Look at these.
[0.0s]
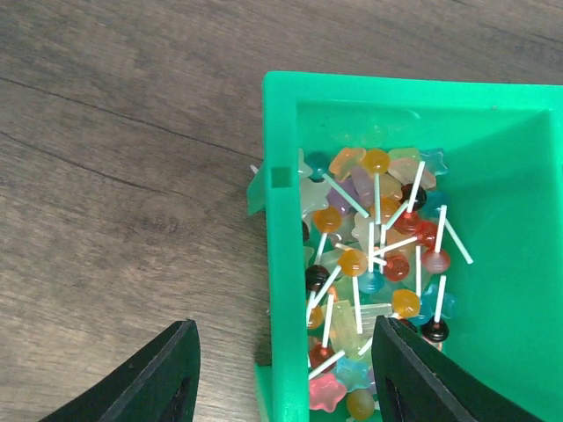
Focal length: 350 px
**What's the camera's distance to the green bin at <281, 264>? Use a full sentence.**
The depth of the green bin at <281, 264> is 107 mm.

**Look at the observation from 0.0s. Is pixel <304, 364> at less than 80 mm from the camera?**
Nope

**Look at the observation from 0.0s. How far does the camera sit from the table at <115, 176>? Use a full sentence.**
The table at <115, 176> is at a depth of 173 mm.

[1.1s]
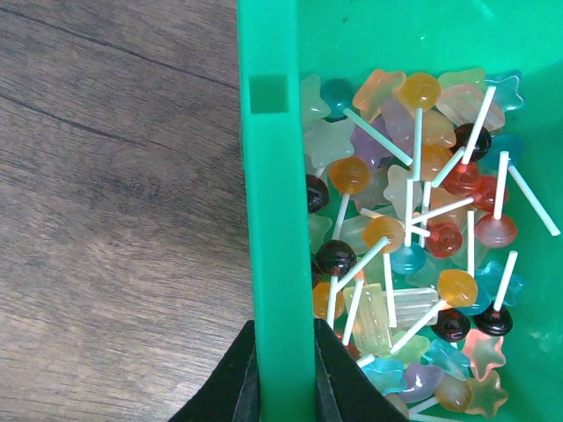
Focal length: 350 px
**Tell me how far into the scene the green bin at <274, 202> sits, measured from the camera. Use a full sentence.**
From where the picture was taken, the green bin at <274, 202> is about 65 mm away.

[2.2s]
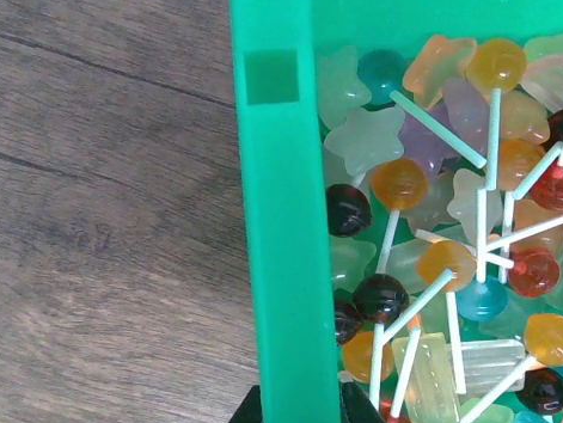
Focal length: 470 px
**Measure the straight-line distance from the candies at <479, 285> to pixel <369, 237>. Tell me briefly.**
Straight-line distance, the candies at <479, 285> to pixel <369, 237>: 33 mm.

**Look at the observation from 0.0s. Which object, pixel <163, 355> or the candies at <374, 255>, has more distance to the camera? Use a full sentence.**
Seen from the camera, of pixel <163, 355> and the candies at <374, 255> the further one is the candies at <374, 255>.

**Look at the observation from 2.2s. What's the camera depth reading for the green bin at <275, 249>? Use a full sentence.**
Measured from the camera, the green bin at <275, 249> is 64 mm away.

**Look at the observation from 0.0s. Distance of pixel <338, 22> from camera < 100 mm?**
Nope

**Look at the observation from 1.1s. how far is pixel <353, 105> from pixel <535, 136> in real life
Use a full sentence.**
The 3D distance between pixel <535, 136> and pixel <353, 105> comes to 74 mm.

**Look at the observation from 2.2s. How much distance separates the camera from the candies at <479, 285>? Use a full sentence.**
The camera sees the candies at <479, 285> at a depth of 127 mm.

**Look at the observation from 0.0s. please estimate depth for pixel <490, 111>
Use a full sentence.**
Pixel <490, 111> is at a depth of 129 mm.

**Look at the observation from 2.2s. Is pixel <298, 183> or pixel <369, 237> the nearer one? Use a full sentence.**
In the depth comparison of pixel <298, 183> and pixel <369, 237>, the closer one is pixel <298, 183>.

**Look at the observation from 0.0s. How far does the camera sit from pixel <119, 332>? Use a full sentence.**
Pixel <119, 332> has a depth from the camera of 168 mm.

